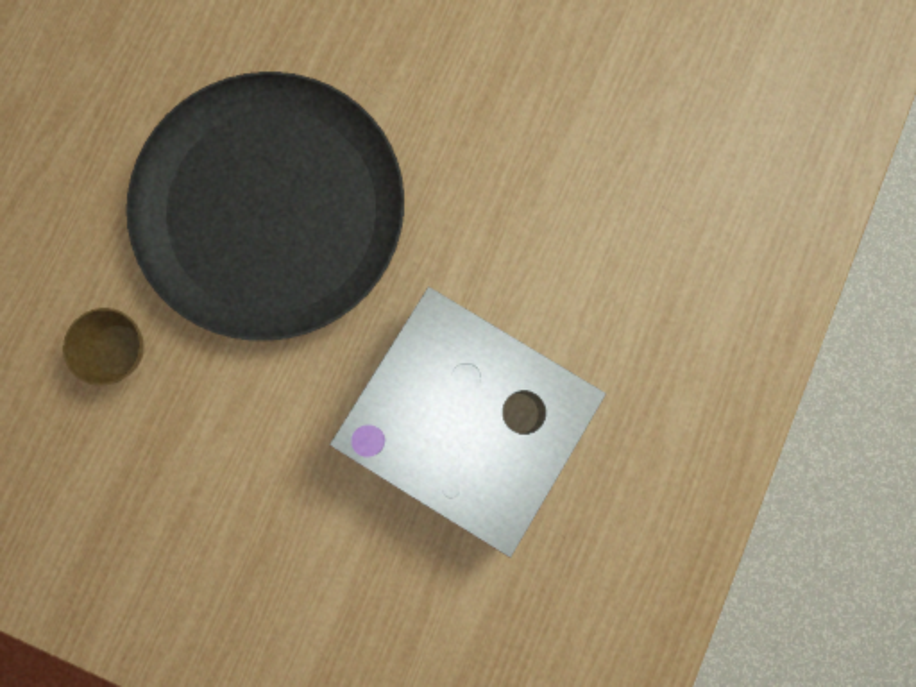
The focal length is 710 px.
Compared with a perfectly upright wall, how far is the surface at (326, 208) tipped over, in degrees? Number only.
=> 90
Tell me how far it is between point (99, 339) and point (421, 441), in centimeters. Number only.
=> 23.5
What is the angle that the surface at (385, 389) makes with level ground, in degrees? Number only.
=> 0
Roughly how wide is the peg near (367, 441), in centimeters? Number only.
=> 1.9
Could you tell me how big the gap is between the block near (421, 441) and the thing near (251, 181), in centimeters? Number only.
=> 3.3
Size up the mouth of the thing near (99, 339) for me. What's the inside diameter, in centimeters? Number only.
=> 4.8
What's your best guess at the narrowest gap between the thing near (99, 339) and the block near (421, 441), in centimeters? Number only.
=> 13.9
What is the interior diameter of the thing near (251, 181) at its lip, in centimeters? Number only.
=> 18.2
